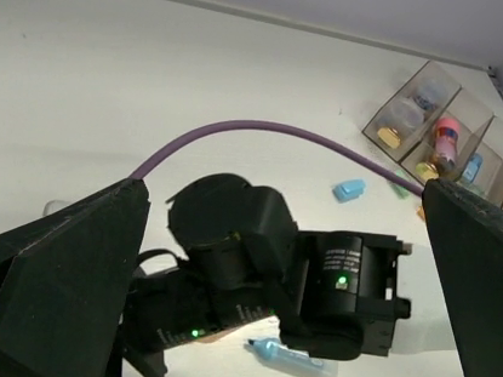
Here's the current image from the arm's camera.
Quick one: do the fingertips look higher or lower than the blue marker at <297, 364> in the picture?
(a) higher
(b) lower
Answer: a
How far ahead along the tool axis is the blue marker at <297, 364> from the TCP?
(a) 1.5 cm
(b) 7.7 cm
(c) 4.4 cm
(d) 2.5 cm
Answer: c
